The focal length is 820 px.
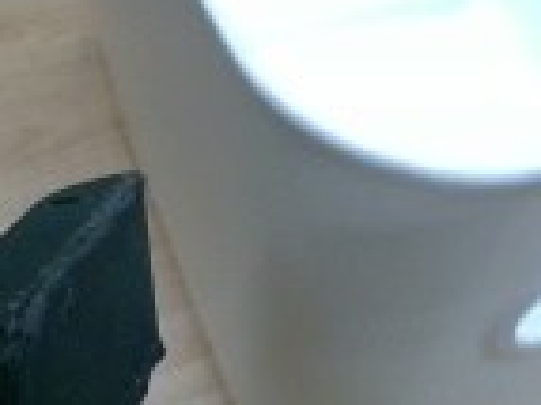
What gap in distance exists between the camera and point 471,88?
0.346 meters

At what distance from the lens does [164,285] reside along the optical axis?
10.92 inches

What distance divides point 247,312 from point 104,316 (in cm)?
9.6

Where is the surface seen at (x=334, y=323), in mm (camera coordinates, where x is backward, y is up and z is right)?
(-164, -24, 13)

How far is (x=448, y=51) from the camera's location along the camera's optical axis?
1.186 feet

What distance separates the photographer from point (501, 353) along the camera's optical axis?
0.583 feet

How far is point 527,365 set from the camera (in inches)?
7.39

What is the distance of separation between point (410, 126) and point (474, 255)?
19.3cm

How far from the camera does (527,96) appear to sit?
0.345 m

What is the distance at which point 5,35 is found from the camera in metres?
0.355

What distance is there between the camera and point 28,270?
86 mm

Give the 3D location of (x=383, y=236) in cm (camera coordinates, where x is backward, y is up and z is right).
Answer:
(-14.0, -0.6, 2.0)

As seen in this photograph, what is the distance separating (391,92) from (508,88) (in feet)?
0.171

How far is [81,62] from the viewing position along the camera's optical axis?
1.139 feet

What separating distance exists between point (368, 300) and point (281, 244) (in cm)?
2.0

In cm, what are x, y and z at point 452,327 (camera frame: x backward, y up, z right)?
(-16.3, -2.5, 3.7)
